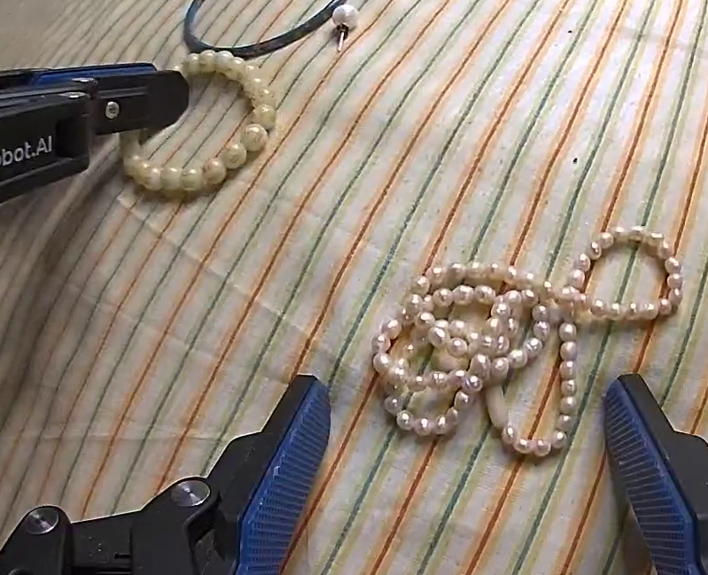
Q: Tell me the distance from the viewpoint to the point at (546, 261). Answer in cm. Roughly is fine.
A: 12 cm
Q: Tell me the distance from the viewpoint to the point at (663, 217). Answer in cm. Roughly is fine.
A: 12 cm
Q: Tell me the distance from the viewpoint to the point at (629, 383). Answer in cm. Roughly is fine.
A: 10 cm
